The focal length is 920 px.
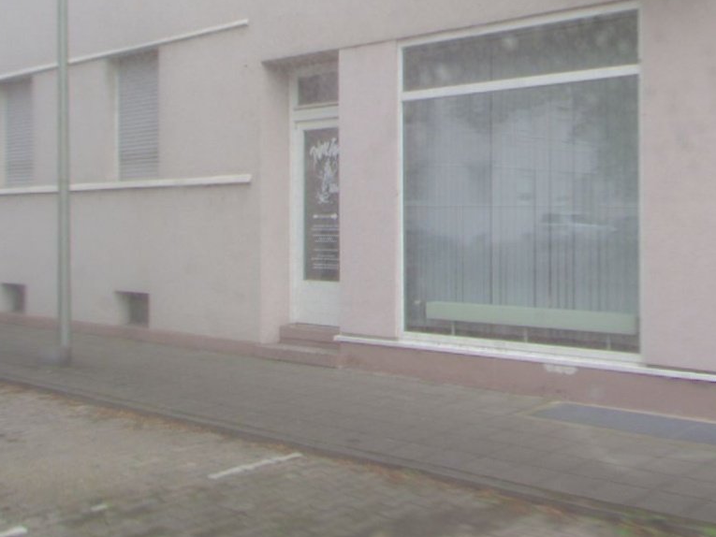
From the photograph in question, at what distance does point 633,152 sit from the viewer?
694 centimetres

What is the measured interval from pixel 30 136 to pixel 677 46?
1034 centimetres

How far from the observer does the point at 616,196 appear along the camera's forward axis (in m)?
7.08

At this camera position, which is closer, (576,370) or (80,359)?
(576,370)

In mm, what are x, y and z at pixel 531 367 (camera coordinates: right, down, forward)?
(1407, 770, 7345)

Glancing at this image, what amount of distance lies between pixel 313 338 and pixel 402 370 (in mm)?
1593

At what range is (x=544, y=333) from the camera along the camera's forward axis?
7702 mm

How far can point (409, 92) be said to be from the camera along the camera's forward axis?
8.49 metres

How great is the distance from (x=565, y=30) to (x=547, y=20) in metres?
0.38

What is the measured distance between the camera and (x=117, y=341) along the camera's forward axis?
11.6 meters

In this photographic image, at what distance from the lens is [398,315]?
8.47m

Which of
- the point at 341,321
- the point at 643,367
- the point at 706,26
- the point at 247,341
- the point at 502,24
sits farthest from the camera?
the point at 247,341

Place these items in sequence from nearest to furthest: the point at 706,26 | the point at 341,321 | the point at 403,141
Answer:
the point at 706,26, the point at 403,141, the point at 341,321

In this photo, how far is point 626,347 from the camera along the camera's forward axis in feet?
22.6

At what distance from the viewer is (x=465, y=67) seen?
26.9 feet

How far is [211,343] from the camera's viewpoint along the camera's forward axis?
1050 centimetres

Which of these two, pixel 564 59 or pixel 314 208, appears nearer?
pixel 564 59

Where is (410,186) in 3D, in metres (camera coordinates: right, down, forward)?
(0.52, -0.75, 8.74)

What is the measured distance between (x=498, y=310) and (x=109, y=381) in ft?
11.7

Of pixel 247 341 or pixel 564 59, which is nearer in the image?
pixel 564 59

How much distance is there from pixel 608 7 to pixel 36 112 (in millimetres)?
9232

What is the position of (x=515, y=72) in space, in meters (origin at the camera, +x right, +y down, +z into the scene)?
(1.36, -1.62, 7.74)

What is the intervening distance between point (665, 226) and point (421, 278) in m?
2.88
